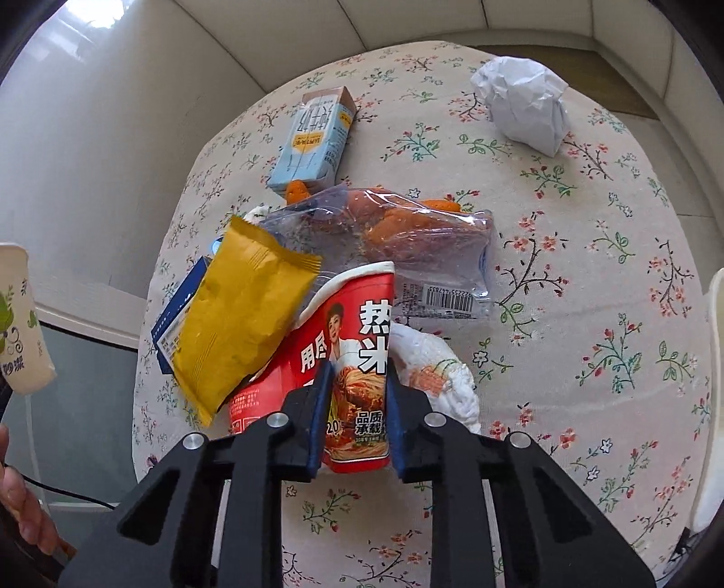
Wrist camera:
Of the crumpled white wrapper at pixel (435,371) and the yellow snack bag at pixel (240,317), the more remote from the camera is the yellow snack bag.
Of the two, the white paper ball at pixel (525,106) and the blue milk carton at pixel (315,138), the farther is the blue milk carton.
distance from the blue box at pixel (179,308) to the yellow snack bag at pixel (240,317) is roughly one hundred three millimetres
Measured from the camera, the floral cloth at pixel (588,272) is one hundred twenty-five millimetres away.
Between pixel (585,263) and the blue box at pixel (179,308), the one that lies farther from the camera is the blue box at pixel (179,308).
